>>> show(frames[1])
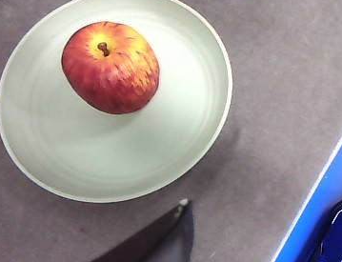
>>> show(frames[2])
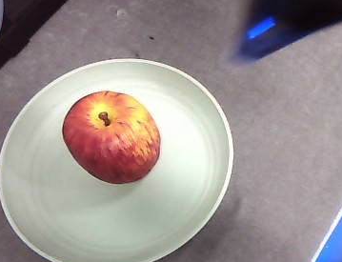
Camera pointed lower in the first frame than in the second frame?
yes
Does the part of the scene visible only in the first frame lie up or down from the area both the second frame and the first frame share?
down
